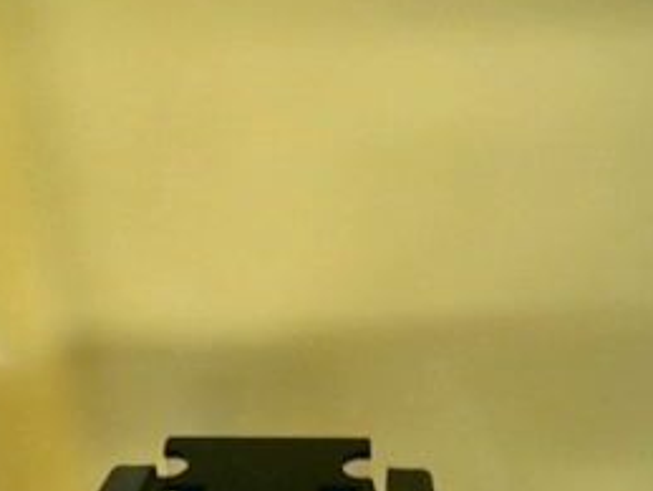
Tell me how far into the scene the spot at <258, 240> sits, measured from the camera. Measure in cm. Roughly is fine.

18 cm.

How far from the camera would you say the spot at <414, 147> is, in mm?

175 mm.

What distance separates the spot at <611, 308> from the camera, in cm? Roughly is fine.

19 cm.

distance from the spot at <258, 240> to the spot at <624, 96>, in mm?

71 mm.

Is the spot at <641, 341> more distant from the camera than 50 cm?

No.

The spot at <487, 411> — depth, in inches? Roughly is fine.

8 in.

